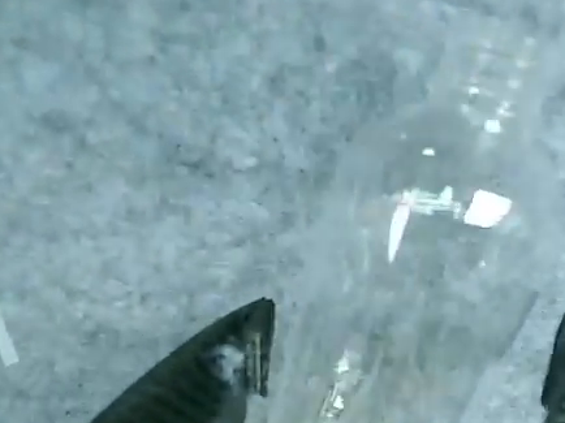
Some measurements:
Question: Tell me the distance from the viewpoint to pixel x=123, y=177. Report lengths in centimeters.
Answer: That's 13.2 centimeters.

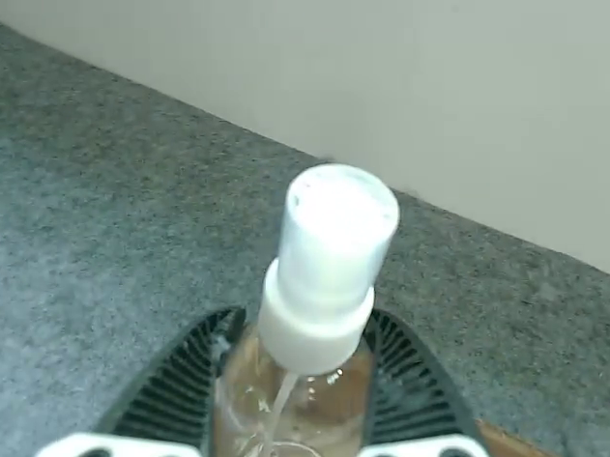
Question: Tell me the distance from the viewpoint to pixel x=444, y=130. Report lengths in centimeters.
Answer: That's 26.3 centimeters.

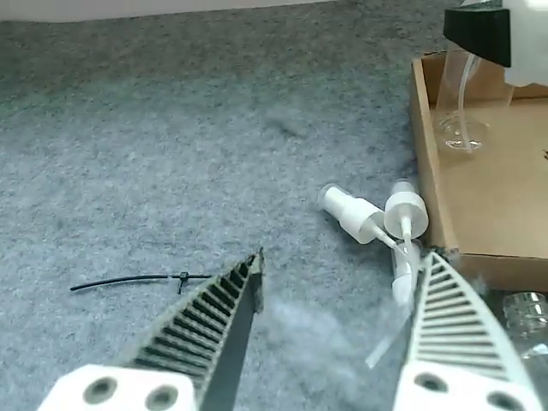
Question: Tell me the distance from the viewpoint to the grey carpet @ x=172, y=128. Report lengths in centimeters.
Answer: That's 32.8 centimeters.

